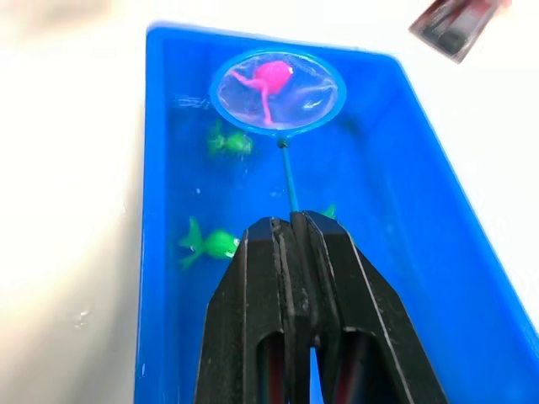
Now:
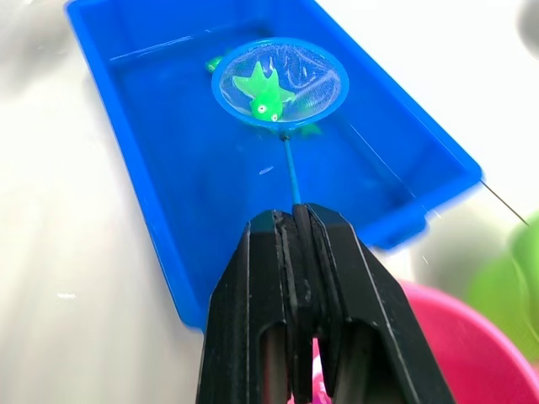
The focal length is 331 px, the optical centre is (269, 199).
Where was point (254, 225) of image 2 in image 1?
on the gripper
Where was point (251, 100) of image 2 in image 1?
moved
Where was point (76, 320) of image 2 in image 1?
out of view
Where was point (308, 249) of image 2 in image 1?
on the gripper
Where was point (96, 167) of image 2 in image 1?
[115, 238]
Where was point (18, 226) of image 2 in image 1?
out of view
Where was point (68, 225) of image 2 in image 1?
[51, 315]
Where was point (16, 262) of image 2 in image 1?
out of view
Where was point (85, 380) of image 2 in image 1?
out of view
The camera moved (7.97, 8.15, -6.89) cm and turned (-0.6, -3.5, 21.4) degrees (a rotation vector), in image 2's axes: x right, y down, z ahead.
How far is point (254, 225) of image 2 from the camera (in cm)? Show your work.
Match in image 1: it moves with the camera, so can't triangulate
Depth ≈ 7.6 cm
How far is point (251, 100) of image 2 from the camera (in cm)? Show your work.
Match in image 1: it moved, so can't triangulate
Depth ≈ 18.8 cm
